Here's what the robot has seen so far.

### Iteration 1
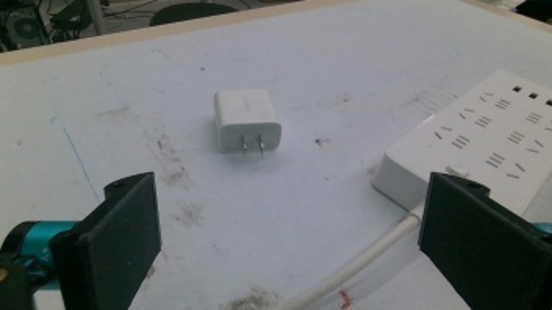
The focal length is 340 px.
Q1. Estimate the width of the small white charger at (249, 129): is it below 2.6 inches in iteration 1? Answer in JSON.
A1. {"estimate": true}


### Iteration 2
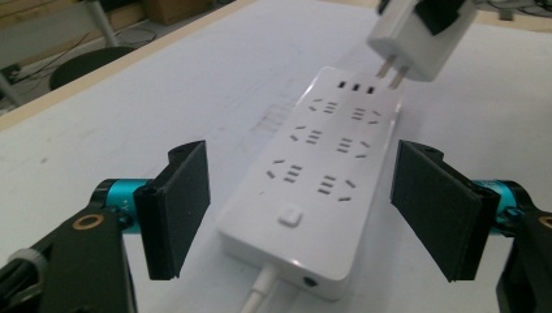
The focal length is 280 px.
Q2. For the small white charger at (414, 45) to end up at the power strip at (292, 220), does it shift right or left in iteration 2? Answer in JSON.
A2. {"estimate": "left"}

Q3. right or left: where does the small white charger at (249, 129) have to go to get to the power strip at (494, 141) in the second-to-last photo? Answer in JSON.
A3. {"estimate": "right"}

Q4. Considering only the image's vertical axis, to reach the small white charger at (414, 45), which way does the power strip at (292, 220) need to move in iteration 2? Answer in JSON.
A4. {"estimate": "up"}

